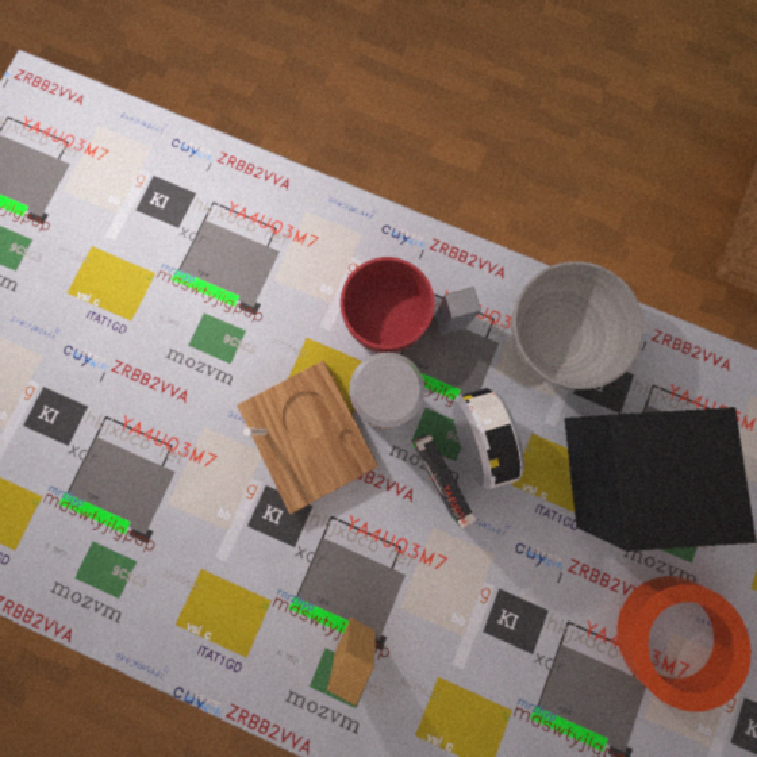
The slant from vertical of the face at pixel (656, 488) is 90 deg.
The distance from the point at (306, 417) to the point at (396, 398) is 6 in.
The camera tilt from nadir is 7 deg.
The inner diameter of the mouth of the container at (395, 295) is 3 in.
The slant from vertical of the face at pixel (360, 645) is 0 deg.
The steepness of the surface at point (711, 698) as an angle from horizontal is 2 deg.
